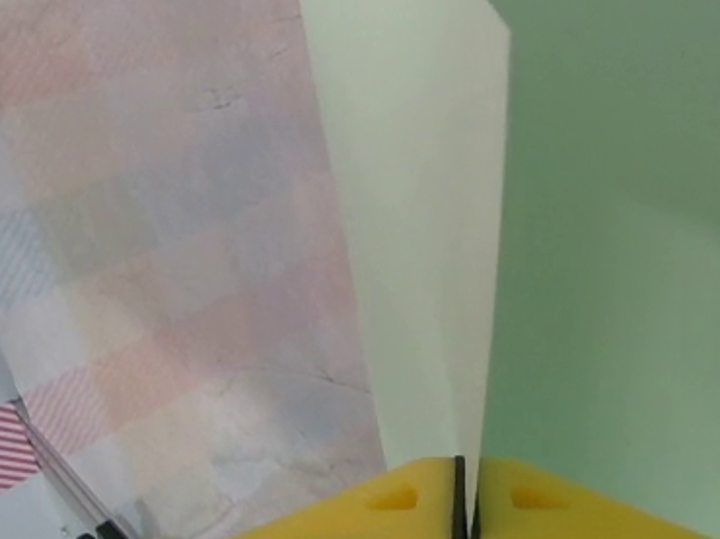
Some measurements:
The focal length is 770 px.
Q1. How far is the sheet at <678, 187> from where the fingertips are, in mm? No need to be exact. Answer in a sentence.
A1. That's about 51 millimetres.

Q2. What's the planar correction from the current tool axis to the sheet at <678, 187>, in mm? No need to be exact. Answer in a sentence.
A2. It's 30 millimetres right and 28 millimetres up.

